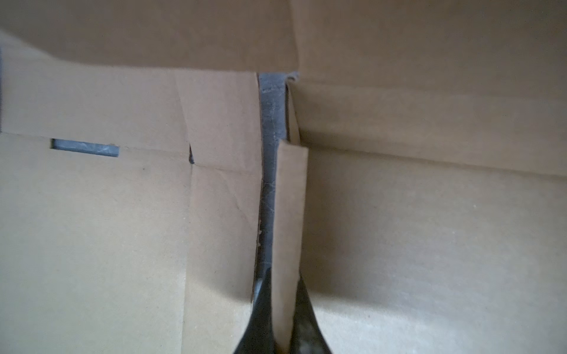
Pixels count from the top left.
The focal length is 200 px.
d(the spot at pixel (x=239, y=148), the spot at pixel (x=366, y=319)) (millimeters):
104
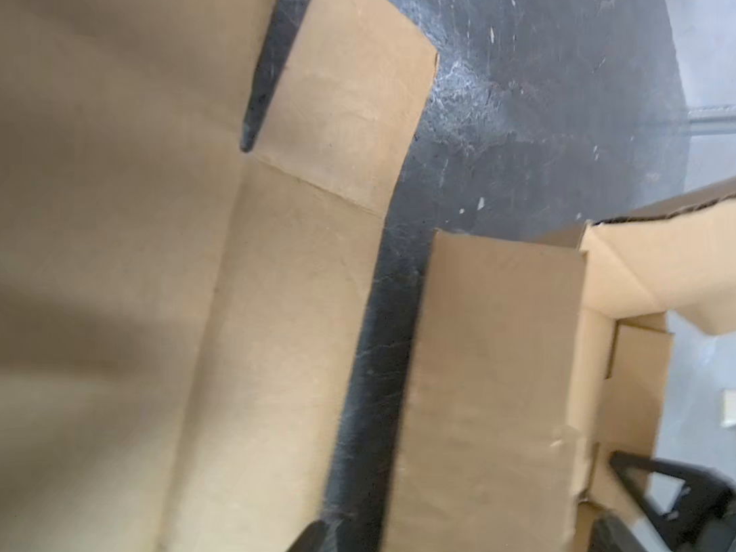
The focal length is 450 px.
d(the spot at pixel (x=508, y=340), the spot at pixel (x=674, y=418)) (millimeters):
729
